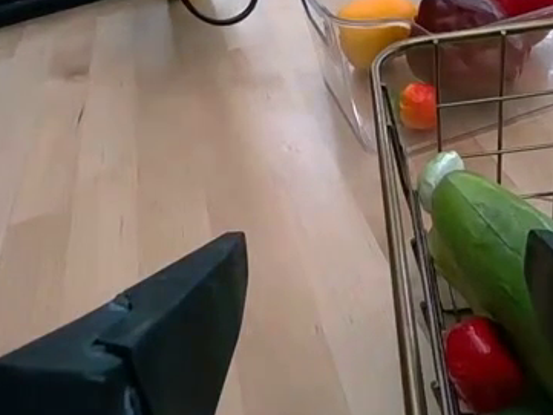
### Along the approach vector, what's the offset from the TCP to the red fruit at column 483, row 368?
4.6 centimetres

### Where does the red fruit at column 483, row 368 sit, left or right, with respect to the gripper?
right

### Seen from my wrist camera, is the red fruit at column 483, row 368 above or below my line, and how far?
7.4 centimetres down

